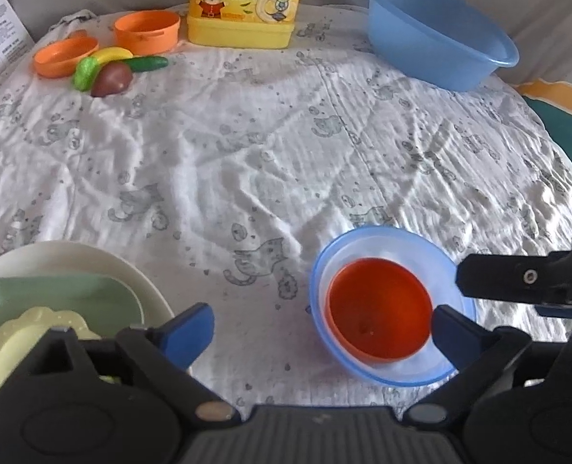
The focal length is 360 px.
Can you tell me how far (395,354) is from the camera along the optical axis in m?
0.188

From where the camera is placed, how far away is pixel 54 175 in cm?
26.7

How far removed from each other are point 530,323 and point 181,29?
1.851 ft

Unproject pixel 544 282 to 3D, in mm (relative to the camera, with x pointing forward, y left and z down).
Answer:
(105, -92, 19)

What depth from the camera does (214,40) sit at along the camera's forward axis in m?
0.439

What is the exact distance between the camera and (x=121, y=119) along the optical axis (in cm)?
32.0

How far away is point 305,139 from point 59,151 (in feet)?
0.791

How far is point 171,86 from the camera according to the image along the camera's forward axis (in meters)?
0.365

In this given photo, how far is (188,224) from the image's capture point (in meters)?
0.257

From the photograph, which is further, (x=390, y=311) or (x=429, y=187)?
(x=429, y=187)

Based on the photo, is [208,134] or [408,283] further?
[208,134]

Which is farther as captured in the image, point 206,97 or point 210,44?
point 210,44

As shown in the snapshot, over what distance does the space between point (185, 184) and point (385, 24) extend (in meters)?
0.372

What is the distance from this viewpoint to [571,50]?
50.3cm

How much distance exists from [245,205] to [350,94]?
0.227 meters

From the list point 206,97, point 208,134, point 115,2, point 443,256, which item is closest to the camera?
point 443,256

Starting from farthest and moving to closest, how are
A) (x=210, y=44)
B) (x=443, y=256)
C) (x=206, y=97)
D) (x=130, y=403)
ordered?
(x=210, y=44)
(x=206, y=97)
(x=443, y=256)
(x=130, y=403)

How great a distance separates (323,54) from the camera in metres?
0.464

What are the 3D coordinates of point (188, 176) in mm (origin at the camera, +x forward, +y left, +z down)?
(287, 80, -45)

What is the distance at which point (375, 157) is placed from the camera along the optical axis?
346 mm

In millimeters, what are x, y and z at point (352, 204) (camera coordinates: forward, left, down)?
(298, -55, -23)

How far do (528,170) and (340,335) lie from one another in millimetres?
374

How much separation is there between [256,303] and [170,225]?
8.6 centimetres
